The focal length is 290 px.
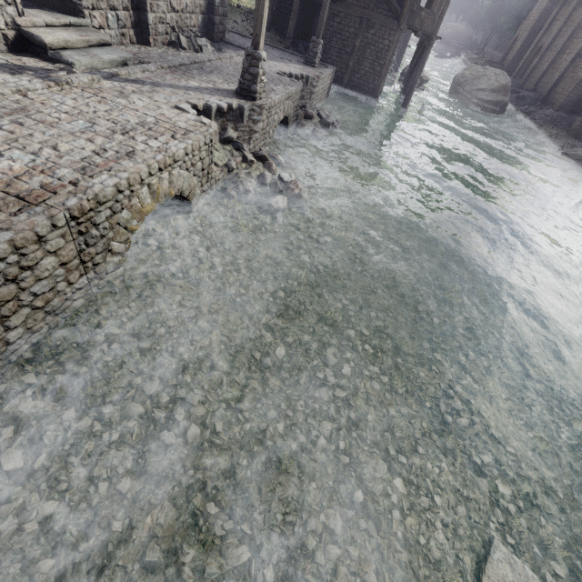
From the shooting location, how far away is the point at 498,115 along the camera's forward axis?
3244cm

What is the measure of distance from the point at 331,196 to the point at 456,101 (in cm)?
3427

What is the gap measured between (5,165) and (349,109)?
64.0 feet

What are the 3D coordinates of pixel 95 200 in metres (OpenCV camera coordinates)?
(-2.95, -1.36, 4.38)

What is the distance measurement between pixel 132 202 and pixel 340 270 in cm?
503

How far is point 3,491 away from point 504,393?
8654 millimetres

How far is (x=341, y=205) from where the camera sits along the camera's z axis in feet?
33.4

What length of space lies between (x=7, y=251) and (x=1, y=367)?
5.58 feet

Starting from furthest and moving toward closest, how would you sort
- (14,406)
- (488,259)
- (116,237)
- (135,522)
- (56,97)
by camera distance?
(488,259) → (56,97) → (116,237) → (14,406) → (135,522)

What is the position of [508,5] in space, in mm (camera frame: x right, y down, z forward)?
(41725, -54792, 55750)

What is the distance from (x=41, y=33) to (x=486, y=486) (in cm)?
1438

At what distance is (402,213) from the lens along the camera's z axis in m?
11.3

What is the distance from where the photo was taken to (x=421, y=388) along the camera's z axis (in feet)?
19.8

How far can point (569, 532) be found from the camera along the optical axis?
4871 mm

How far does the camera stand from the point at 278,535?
3.80 metres

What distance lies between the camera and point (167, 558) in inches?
132

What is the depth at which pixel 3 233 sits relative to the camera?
3443mm

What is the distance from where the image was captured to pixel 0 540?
10.0 feet

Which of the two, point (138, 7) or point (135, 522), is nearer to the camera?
point (135, 522)

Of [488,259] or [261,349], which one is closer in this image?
[261,349]

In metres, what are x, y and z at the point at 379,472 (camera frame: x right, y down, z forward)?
(1.42, 2.91, 4.67)

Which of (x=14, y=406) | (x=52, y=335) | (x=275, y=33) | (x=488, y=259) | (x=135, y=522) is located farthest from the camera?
(x=275, y=33)

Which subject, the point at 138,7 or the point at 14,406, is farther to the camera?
the point at 138,7
